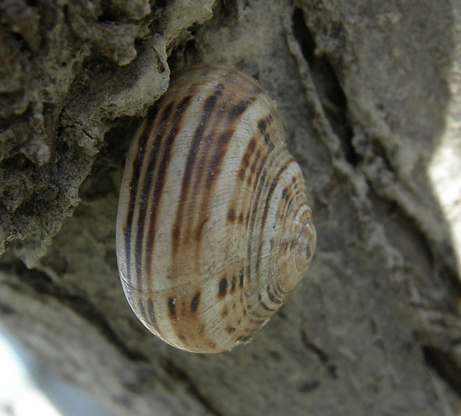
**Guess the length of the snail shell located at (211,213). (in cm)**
1.8 cm

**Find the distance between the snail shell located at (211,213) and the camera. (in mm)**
38 mm

